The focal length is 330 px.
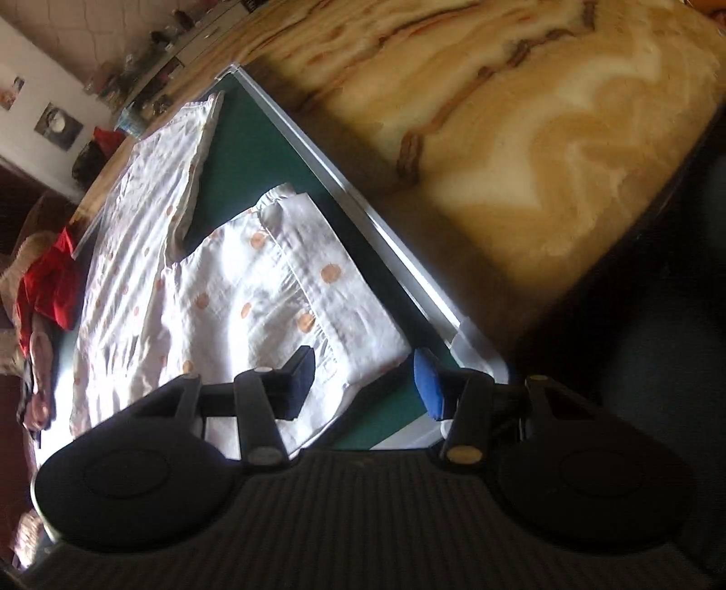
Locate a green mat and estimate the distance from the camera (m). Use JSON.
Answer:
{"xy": [254, 150], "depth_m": 0.316}

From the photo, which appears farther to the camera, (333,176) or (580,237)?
(333,176)

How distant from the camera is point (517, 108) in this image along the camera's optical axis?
8.79 inches

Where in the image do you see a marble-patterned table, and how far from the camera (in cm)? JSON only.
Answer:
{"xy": [544, 135], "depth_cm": 20.7}

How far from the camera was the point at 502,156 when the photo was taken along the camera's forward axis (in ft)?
0.705

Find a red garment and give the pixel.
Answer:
[49, 282]

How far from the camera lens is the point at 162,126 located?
1.731 feet

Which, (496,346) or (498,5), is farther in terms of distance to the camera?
(498,5)

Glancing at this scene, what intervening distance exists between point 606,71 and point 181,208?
442 millimetres

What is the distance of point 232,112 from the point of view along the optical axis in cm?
37.6

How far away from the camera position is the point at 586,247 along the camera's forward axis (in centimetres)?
17.3

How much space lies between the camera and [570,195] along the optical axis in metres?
0.186

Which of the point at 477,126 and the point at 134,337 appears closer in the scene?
the point at 477,126

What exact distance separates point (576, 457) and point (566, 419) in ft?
0.056

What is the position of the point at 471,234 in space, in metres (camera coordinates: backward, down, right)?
(-0.206, -0.030, 0.067)

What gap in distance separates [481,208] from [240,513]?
210mm

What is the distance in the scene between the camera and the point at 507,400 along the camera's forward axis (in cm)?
7.8

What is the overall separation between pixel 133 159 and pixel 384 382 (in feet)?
2.148

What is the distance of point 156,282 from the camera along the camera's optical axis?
284 millimetres

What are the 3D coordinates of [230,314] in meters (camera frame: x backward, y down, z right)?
(-0.239, 0.025, -0.100)
